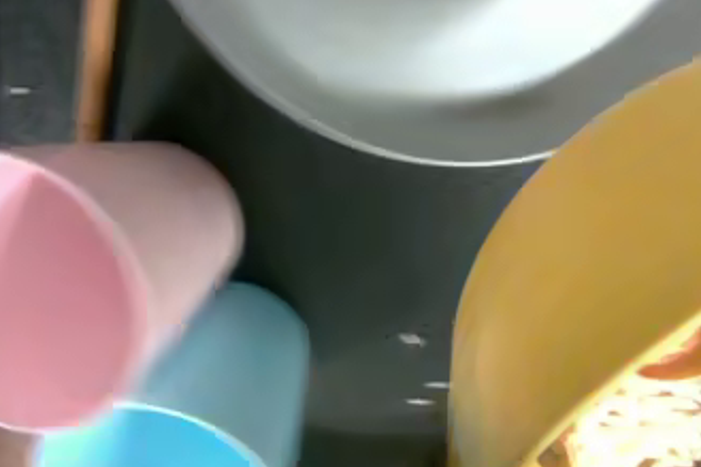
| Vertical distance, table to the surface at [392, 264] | 0 mm |
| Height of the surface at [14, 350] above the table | 81 mm |
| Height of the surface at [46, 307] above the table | 69 mm |
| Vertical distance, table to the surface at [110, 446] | 66 mm |
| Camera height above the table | 223 mm |
